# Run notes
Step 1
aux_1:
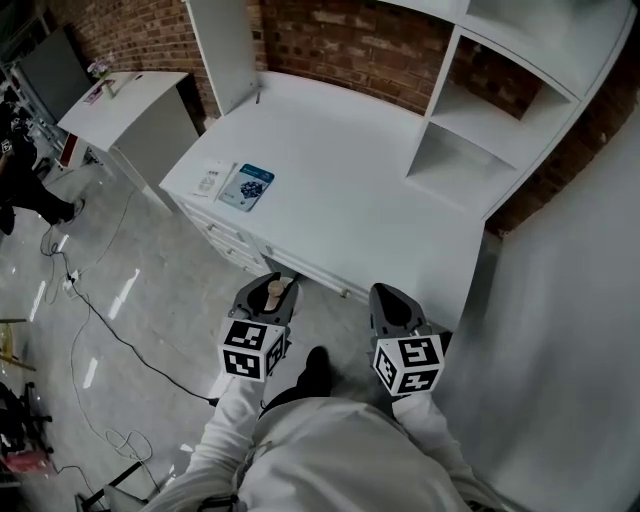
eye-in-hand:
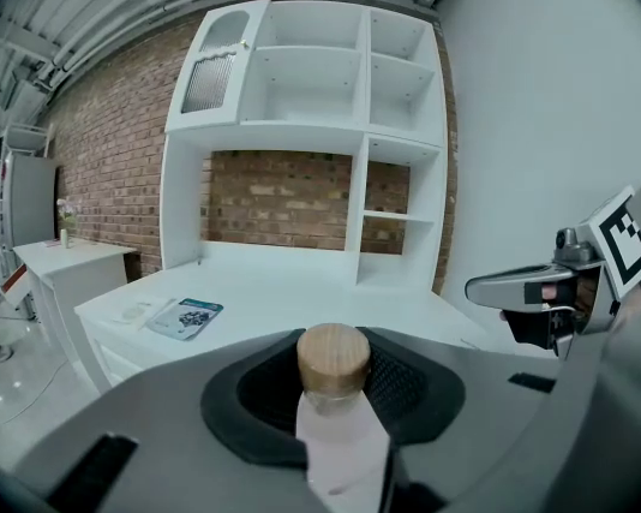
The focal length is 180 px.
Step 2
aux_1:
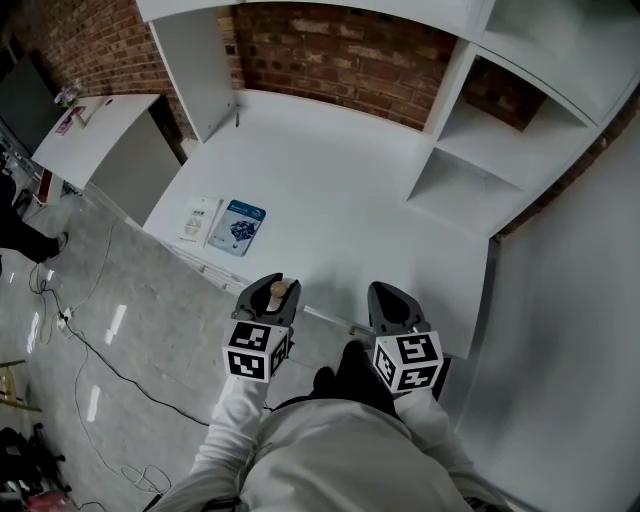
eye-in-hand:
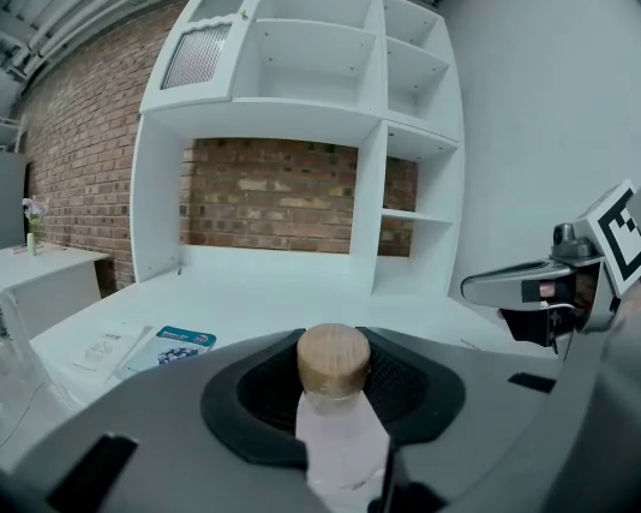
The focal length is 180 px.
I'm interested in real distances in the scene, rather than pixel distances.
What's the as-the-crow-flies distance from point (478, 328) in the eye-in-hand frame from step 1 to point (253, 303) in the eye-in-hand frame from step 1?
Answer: ~564 millimeters
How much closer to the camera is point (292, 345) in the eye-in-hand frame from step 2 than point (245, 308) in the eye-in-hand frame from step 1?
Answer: 334 millimeters
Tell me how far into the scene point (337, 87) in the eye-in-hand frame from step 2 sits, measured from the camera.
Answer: ~546 millimeters
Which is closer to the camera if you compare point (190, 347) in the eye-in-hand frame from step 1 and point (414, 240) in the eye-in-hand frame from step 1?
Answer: point (190, 347) in the eye-in-hand frame from step 1
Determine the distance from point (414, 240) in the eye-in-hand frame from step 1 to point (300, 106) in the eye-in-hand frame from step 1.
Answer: ~763 millimeters
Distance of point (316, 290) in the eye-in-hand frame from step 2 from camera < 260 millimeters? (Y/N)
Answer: N
